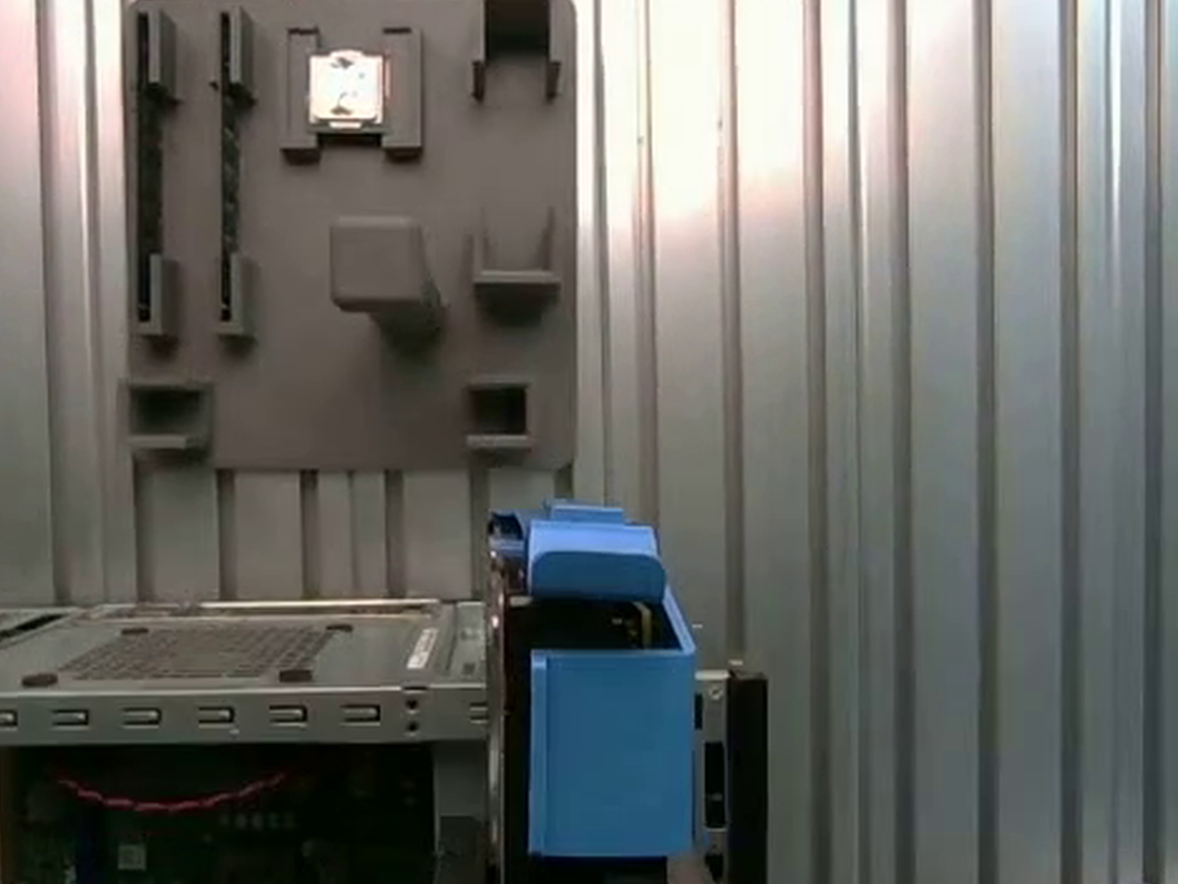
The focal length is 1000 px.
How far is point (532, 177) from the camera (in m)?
0.458
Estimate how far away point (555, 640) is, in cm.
12.2
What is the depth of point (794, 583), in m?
0.468
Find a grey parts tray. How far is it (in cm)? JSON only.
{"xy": [358, 164], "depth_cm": 45.6}
